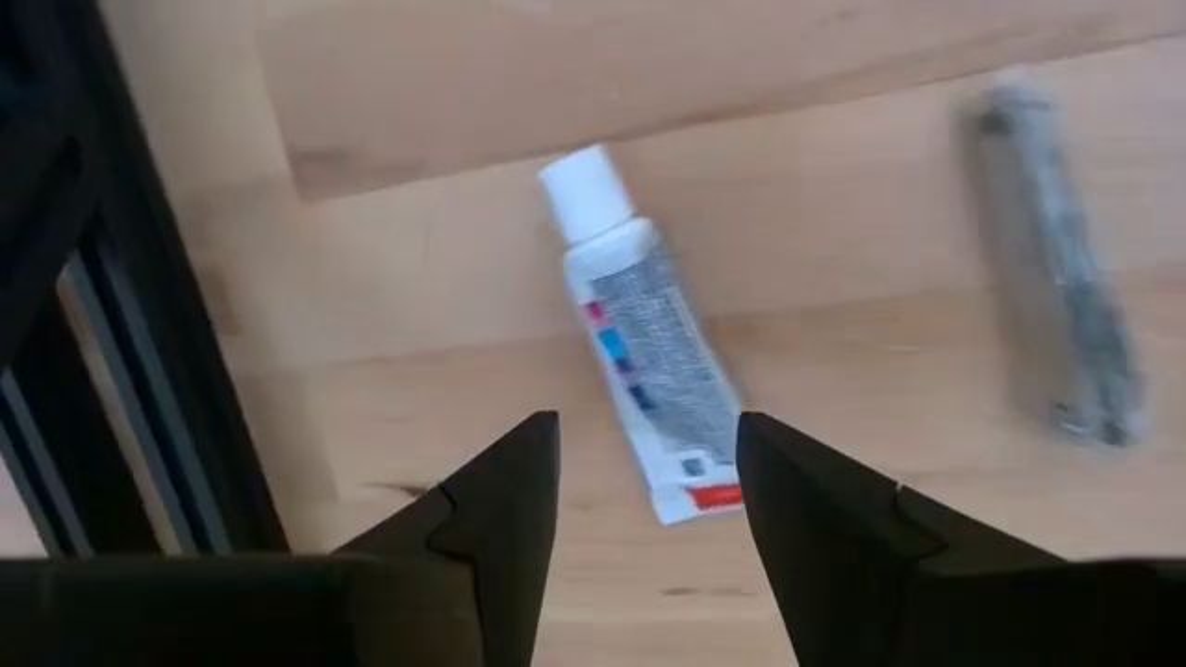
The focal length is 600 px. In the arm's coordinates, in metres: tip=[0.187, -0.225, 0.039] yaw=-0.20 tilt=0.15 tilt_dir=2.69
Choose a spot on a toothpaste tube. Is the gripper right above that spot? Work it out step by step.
Toothpaste tube: pixel (638, 338)
Going straight down, the gripper lands at: (663, 366)
Gap right in the image ~ -0.006 m
Gap up in the image ~ 0.007 m
Image right, in the arm's axes = (cos(yaw), sin(yaw)) = (cos(-0.20), sin(-0.20)) = (0.980, -0.199)
Image up, in the arm's axes = (-sin(yaw), cos(yaw)) = (0.199, 0.980)
Move = gap right * image right + gap up * image up = -0.006 * (0.980, -0.199) + 0.007 * (0.199, 0.980) = (-0.004, 0.008) m
Target = tip + move = (0.187, -0.225) + (-0.004, 0.008) = (0.183, -0.217) m
Distance to move = sqrt((-0.004)**2 + 0.008**2) = 0.009 m
Lined up (within 0.02 m)? 0.009 < 0.02, so yes
